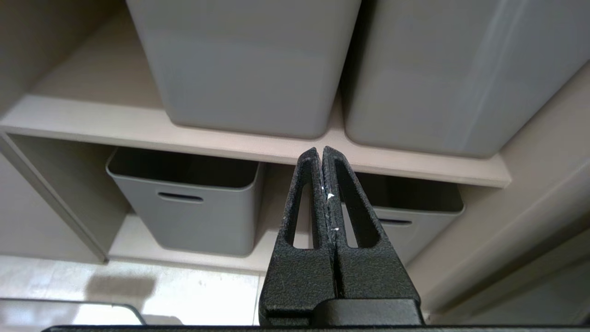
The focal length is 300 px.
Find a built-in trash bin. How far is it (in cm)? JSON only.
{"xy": [191, 192], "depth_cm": 51.1}
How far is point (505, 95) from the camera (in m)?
0.354
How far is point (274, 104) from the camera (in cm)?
38.6
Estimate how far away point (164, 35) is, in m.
0.317
